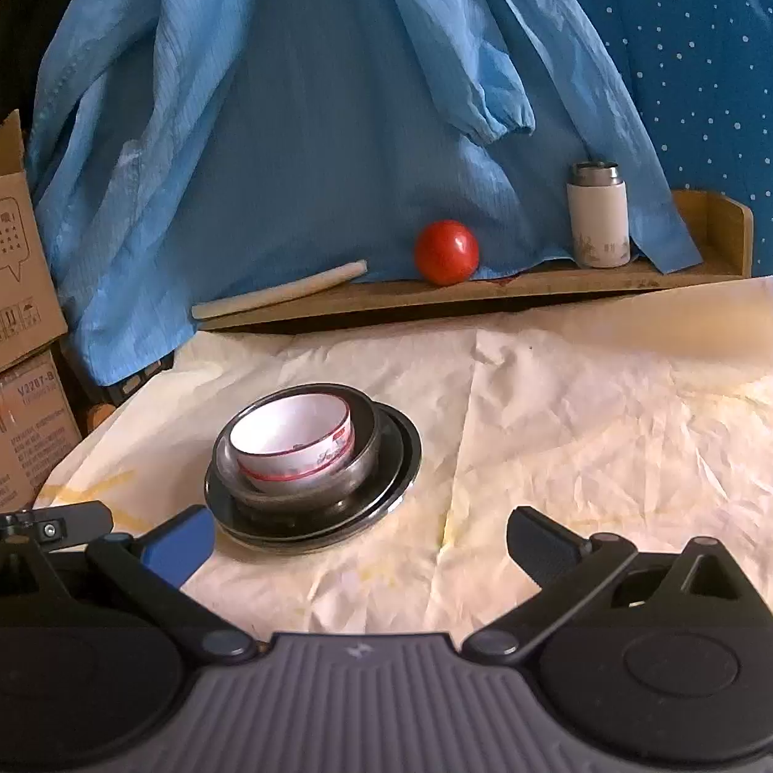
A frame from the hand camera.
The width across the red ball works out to 6.9 centimeters.
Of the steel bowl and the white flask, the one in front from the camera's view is the steel bowl.
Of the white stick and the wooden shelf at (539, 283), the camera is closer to the wooden shelf.
